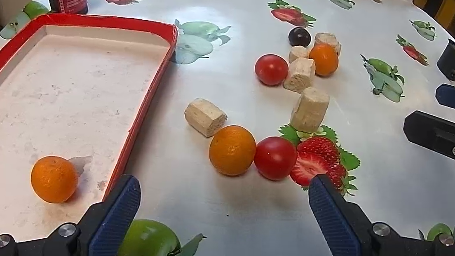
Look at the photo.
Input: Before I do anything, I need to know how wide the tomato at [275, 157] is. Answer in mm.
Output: About 31 millimetres.
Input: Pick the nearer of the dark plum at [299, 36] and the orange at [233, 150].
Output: The orange sits closer.
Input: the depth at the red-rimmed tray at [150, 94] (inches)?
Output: Roughly 8.0 inches from the viewpoint.
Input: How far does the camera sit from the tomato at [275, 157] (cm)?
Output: That's 17.4 centimetres.
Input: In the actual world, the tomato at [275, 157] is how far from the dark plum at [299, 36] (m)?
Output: Estimated: 0.185 metres.
